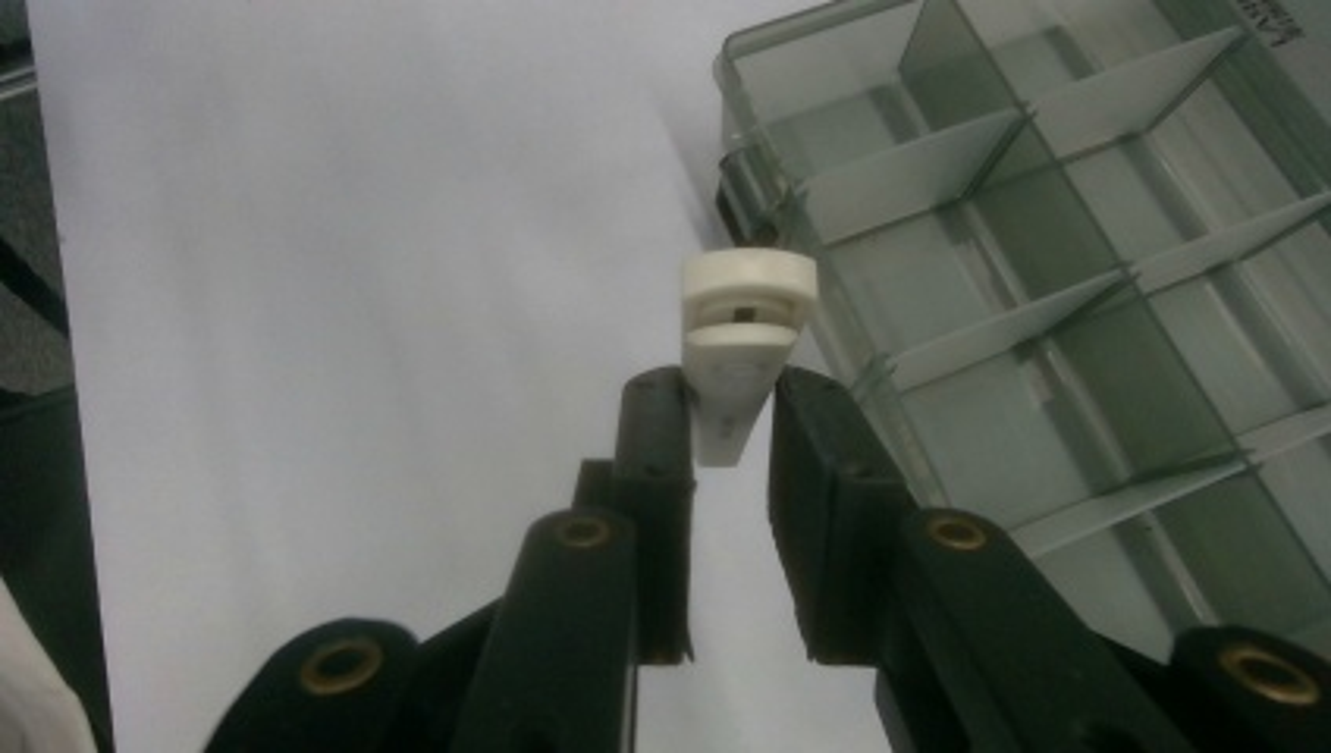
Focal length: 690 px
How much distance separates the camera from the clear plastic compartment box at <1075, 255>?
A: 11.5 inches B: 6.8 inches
B: 6.8 inches
